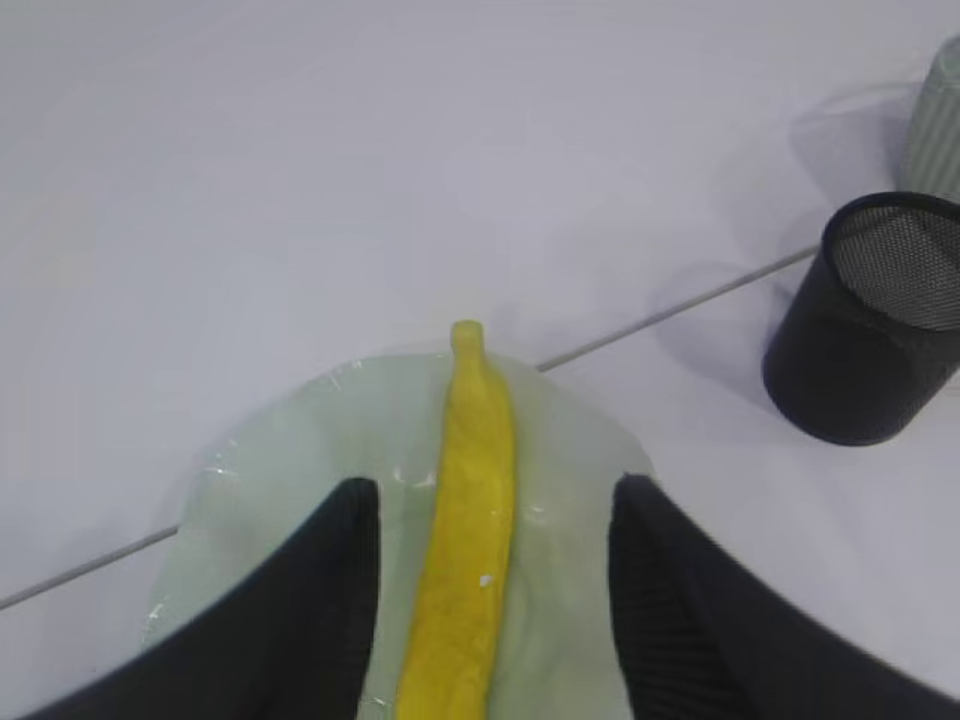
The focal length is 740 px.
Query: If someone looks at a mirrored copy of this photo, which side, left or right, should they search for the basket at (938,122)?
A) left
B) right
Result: A
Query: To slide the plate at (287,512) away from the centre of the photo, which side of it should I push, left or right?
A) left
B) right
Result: B
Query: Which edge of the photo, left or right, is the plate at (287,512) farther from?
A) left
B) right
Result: B
